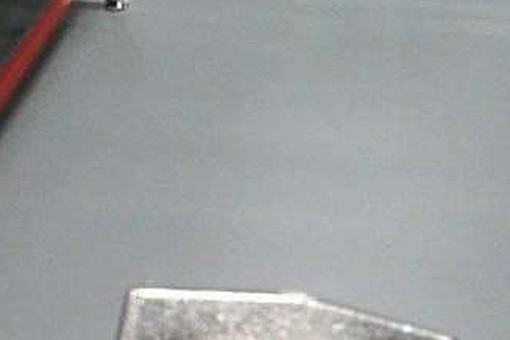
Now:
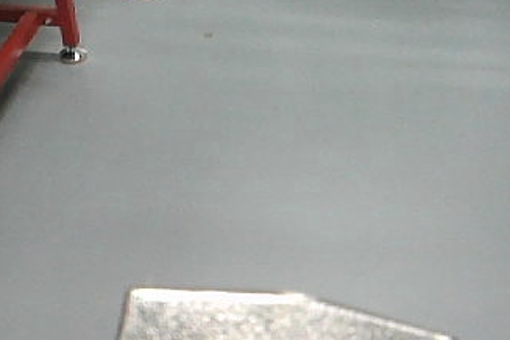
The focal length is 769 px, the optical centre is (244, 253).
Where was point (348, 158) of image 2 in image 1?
[370, 93]
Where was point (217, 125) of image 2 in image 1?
[250, 65]
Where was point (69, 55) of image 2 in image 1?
[113, 3]
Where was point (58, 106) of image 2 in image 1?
[105, 48]
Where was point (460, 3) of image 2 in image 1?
out of view
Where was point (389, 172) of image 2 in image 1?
[407, 105]
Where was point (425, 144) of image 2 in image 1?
[440, 82]
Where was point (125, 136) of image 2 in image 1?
[167, 73]
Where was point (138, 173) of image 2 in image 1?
[179, 104]
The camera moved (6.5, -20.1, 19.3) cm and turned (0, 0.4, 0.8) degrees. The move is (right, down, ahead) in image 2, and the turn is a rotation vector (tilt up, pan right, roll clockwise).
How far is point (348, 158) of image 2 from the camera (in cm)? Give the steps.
Match in image 1: (370, 93)
Lens distortion: small
Without the rotation = (370, 93) rotated by (0, -0.4, -0.8) degrees = (362, 91)
Shift in y = 91 - 158 = -67 px
Pixels from centre = 91 - 253 = -162 px
Depth = (focal length * move down - pixels from centre * move ahead) / shift = (769 * (-20.1) - (-162) * 19.3) / (-67) = (-15456.9 - (-3126.6)) / (-67) = -12330.3 / (-67) = 184.0 cm
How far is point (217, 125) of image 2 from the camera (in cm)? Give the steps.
Match in image 1: (250, 65)
Lens distortion: small
Without the rotation = (250, 65) rotated by (0, -0.4, -0.8) degrees = (242, 65)
Shift in y = 65 - 125 = -60 px
Pixels from centre = 65 - 253 = -188 px
Depth = (focal length * move down - pixels from centre * move ahead) / shift = (769 * (-20.1) - (-188) * 19.3) / (-60) = (-15456.9 - (-3628.4)) / (-60) = -11828.5 / (-60) = 197.1 cm
